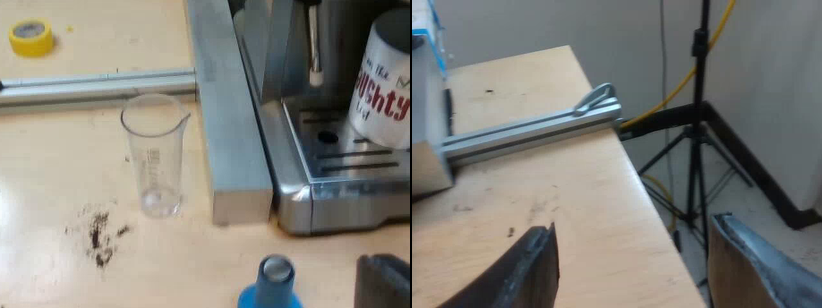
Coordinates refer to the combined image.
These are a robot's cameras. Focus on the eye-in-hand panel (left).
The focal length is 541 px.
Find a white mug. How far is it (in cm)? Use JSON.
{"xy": [395, 78], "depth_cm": 43.0}
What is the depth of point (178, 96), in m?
0.620
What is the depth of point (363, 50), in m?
0.495
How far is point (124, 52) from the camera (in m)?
0.699
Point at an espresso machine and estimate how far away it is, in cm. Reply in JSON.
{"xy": [288, 145], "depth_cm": 49.3}
